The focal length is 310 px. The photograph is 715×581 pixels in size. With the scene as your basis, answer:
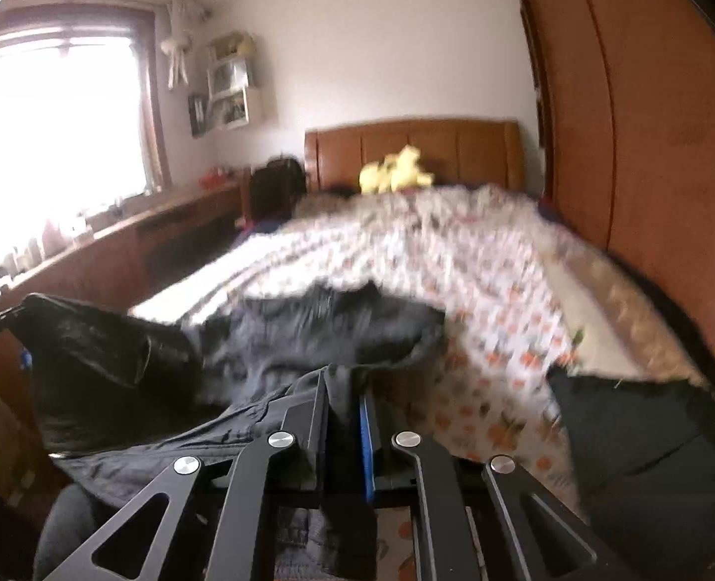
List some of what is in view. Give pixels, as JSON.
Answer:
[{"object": "dark folded cloth", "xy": [644, 437]}]

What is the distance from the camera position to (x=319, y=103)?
1962 mm

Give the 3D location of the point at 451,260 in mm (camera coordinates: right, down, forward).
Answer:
(281, -90, 881)

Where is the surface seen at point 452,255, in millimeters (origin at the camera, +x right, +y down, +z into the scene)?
(294, -109, 917)

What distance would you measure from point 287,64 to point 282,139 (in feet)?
2.083

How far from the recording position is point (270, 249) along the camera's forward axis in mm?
1249

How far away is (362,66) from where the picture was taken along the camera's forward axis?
176.7cm

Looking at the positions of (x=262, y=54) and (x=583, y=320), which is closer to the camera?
(x=583, y=320)

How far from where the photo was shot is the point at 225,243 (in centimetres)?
178.9

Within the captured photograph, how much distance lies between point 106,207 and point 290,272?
4.811 feet

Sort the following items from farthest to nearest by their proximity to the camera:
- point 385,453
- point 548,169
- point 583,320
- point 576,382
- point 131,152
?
1. point 131,152
2. point 548,169
3. point 583,320
4. point 576,382
5. point 385,453

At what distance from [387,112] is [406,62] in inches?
16.58

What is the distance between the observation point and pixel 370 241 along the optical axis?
3.771ft

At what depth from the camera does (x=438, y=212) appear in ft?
4.854

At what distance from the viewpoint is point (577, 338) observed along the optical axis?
44.5 cm

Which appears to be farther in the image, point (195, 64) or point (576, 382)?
point (195, 64)

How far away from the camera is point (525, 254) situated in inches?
31.72

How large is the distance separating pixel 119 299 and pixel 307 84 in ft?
6.312
